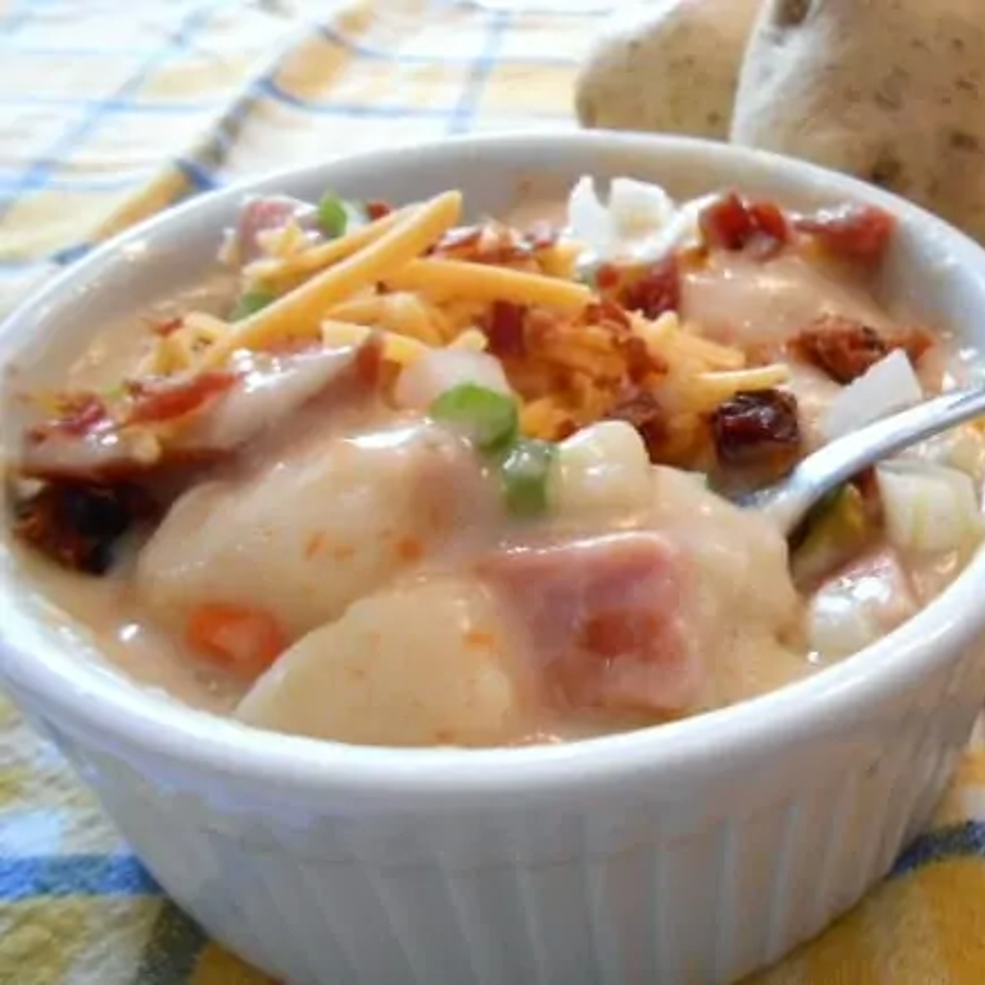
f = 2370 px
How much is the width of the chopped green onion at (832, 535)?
About 0.6cm

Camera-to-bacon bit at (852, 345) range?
About 25.8cm

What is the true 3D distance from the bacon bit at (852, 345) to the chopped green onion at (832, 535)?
About 3.0cm

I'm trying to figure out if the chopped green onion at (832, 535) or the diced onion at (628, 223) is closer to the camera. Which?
The chopped green onion

